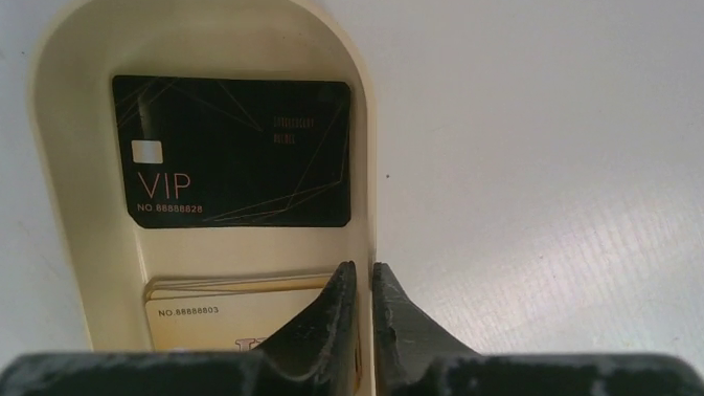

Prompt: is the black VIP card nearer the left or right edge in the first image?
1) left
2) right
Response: 1

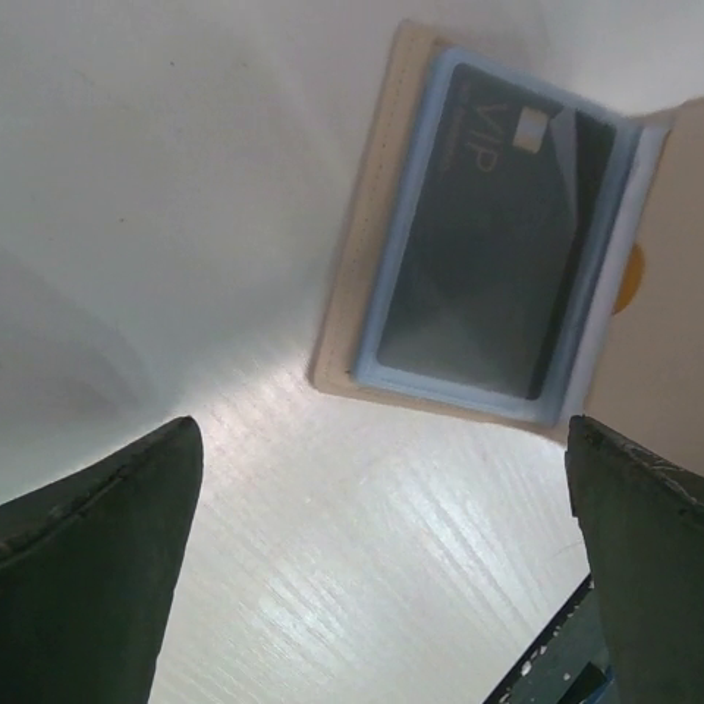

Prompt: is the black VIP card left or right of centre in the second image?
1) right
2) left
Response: 1

